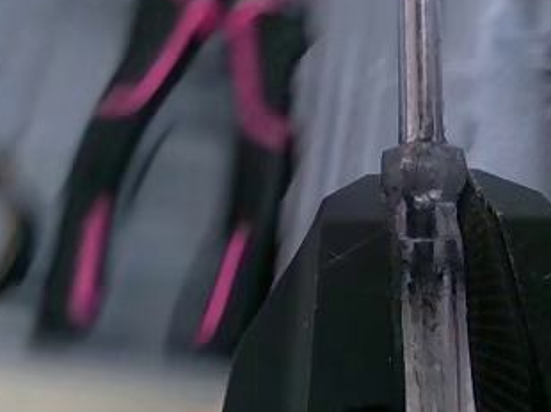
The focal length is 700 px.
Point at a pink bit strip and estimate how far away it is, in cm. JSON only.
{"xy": [95, 233], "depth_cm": 18.0}
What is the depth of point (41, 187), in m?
0.184
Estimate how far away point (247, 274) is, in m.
0.180
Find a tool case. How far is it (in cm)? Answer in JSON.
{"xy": [4, 0], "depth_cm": 19.9}
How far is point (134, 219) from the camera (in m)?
0.184
